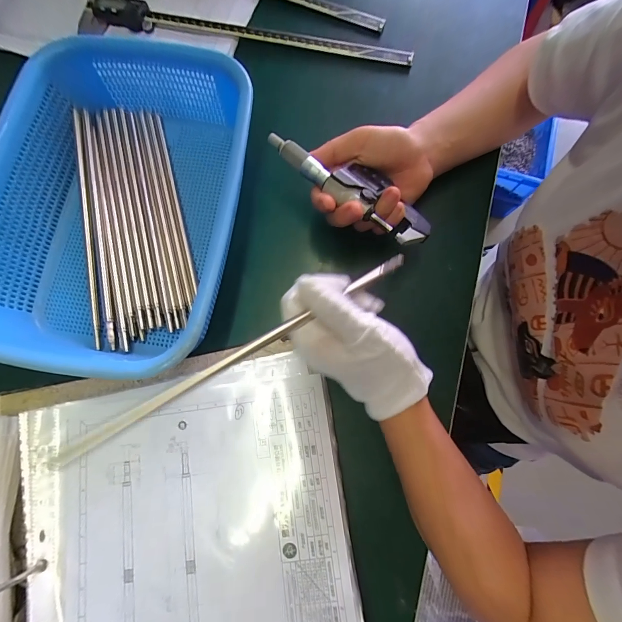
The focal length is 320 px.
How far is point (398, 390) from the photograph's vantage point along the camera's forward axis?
215 mm

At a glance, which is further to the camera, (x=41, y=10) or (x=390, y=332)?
(x=41, y=10)

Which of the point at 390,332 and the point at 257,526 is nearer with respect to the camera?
the point at 390,332

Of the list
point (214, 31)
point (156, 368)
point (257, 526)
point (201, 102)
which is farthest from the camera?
point (214, 31)

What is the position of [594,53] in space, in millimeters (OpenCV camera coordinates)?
(193, -175, 220)

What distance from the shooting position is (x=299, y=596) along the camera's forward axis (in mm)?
240

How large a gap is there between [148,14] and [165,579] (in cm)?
56.1

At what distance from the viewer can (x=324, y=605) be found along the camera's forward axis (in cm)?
23.7

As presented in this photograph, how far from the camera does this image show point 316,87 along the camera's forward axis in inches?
14.82

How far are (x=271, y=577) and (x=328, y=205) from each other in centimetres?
29.3

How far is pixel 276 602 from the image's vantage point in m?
0.240

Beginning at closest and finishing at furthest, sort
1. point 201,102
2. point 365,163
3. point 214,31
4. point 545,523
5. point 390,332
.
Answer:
point 390,332 < point 365,163 < point 201,102 < point 214,31 < point 545,523

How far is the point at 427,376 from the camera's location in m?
0.227

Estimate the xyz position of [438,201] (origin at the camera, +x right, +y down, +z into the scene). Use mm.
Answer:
(138, -118, 348)

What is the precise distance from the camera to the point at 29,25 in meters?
0.394

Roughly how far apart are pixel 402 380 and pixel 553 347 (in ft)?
0.428

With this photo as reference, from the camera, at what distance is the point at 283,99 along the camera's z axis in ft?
1.274

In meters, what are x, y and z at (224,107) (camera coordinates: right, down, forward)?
(-0.087, -0.204, 0.323)

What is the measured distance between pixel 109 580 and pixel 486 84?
52.5cm

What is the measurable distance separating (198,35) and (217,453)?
0.454 meters

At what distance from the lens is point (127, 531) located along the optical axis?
0.831 feet

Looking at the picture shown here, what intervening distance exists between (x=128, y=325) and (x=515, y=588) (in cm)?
36.0

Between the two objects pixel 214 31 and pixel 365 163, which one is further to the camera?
pixel 214 31
